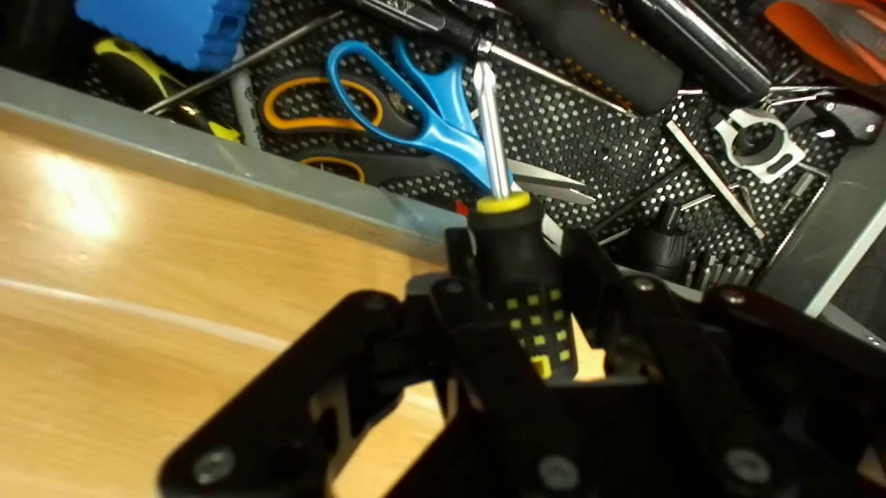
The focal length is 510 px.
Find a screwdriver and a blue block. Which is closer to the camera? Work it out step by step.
Screwdriver: at (518, 267), depth ≈ 14.7 cm
Blue block: at (189, 30), depth ≈ 22.8 cm
Compare the depths: 14.7 < 22.8
Answer: screwdriver
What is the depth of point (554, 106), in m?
0.280
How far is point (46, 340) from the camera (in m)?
0.204
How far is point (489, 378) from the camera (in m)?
0.084
